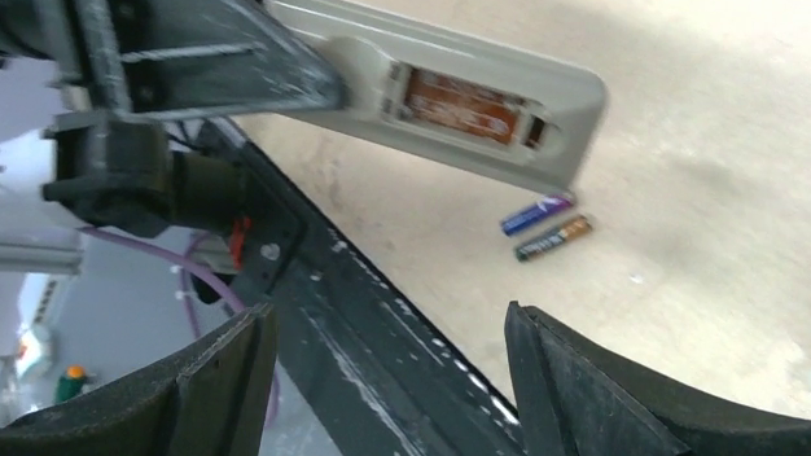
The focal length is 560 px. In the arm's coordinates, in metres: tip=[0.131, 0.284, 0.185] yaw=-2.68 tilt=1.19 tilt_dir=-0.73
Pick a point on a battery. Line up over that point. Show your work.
Battery: pixel (577, 227)
Spot straight below the gripper: (633, 318)
Gap right in the picture ≈ -0.020 m
Gap up in the picture ≈ 0.047 m
Picture right, in the arm's axes = (cos(yaw), sin(yaw)) = (cos(-2.68), sin(-2.68)) = (-0.895, -0.445)
Picture up, in the arm's axes = (-sin(yaw), cos(yaw)) = (0.445, -0.895)
Move = gap right * picture right + gap up * picture up = -0.020 * (-0.895, -0.445) + 0.047 * (0.445, -0.895) = (0.039, -0.033) m
Target = tip + move = (0.131, 0.284) + (0.039, -0.033) = (0.170, 0.251) m
Distance to move = sqrt(0.039^2 + (-0.033)^2) = 0.051 m
Already lined up (within 0.02 m)? 0.051 >= 0.02, so no
